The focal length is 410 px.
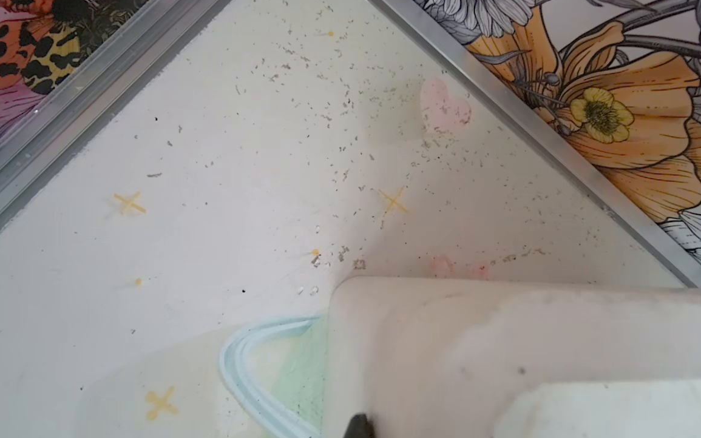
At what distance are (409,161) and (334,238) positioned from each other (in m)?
0.09

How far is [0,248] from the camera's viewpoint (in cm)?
32.9

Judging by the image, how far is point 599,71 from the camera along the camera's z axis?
28.4 cm

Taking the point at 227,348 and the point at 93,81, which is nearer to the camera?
the point at 227,348

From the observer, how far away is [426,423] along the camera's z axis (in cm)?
7.0

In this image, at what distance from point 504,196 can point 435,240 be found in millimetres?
75

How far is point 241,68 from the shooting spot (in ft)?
1.16

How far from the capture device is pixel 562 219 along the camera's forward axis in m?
0.34

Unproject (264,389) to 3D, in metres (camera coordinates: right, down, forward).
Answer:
(-0.058, 0.115, 0.314)

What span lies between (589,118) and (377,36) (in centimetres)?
19.9

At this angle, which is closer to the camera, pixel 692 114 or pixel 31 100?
pixel 692 114

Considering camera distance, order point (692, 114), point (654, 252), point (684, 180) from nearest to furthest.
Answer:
point (692, 114), point (684, 180), point (654, 252)

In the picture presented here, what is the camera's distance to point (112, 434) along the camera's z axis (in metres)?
0.31

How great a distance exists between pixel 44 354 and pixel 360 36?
1.042 ft

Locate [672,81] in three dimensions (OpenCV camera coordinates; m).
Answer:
(0.224, -0.090, 0.246)

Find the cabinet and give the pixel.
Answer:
(673, 336)

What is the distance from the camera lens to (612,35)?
25.4cm

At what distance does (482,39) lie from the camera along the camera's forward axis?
346mm
